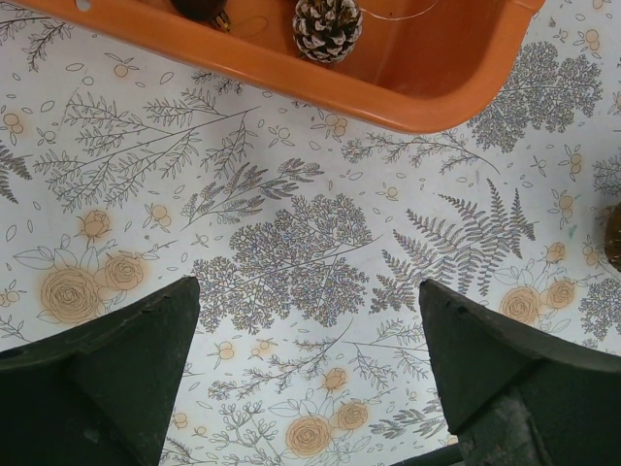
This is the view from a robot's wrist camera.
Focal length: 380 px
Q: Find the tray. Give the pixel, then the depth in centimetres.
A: (290, 72), 16.8 centimetres
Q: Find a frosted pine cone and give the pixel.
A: (328, 26)
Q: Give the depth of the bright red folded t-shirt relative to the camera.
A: I can't tell, because I don't see any bright red folded t-shirt.
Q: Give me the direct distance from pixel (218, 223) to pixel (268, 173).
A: 5.2 centimetres
